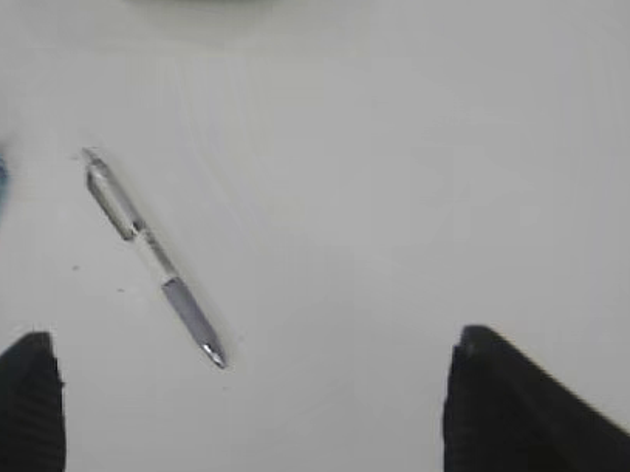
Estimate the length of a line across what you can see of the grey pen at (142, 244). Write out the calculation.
True span ~ 15.0 cm
Edge pixels: (82, 153), (223, 365)
Span in pixels = sqrt((223 - 82)**2 + (365 - 153)**2) = 255 px
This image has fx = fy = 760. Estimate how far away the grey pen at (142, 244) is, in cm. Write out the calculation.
Distance = focal length * true span / span in pixels = 760 * 15.0 / 255 = 44.7 cm
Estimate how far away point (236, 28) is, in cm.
46.2
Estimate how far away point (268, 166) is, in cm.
44.4
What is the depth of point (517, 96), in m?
0.441
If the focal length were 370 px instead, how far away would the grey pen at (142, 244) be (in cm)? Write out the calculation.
Distance = focal length * true span / span in pixels = 370 * 15.0 / 255 = 21.8 cm
